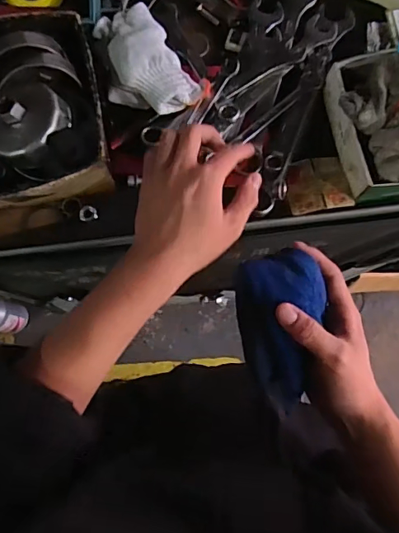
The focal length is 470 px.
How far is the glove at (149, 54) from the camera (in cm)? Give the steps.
Edge pixels: (104, 16), (167, 114)
Real size ~ 12.1 cm
Apparent size = sqrt((167 - 104)**2 + (114 - 16)**2) = 117 px
Depth = focal length * real size / apparent size = 470 * 12.1 / 117 = 48.6 cm
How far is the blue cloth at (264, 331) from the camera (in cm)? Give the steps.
Edge pixels: (286, 248), (286, 414)
Real size ~ 14.0 cm
Apparent size = 414 - 248 = 166 px
Depth = focal length * real size / apparent size = 470 * 14.0 / 166 = 39.6 cm
